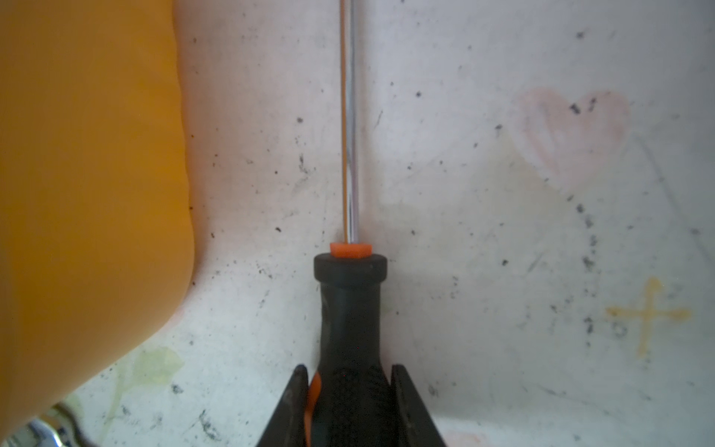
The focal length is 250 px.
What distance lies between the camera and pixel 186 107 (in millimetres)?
99

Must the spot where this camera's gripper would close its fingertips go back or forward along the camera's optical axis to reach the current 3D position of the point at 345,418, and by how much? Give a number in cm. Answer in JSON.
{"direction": "back", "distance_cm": 2.0}

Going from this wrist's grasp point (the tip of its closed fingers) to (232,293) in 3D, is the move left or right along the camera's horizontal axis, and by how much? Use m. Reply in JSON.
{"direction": "left", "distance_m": 0.049}

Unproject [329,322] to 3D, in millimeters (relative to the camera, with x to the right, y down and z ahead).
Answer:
(-8, 29, 83)

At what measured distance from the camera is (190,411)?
115 mm

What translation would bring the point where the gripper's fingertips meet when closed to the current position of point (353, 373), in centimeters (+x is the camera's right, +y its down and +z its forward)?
(0.1, -0.8, -1.5)

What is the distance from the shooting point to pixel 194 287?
0.107m

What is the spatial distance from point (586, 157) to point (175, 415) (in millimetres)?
195

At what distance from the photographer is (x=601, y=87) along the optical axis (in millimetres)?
83

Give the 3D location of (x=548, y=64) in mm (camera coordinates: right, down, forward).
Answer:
(66, -51, 84)

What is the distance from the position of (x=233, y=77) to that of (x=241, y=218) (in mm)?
51

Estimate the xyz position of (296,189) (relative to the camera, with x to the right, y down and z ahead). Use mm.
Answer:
(-22, -14, 98)

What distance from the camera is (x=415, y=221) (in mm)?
94

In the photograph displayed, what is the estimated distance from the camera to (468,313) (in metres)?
0.096

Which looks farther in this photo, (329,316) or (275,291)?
(275,291)

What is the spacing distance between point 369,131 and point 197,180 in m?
0.071

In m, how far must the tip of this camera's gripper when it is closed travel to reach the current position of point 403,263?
0.043

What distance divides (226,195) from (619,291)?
5.92 inches

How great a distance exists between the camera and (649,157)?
83 millimetres

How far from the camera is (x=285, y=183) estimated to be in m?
0.098

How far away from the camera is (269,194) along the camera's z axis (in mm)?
99

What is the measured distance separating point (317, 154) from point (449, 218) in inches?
2.15

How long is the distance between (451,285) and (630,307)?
0.204 ft
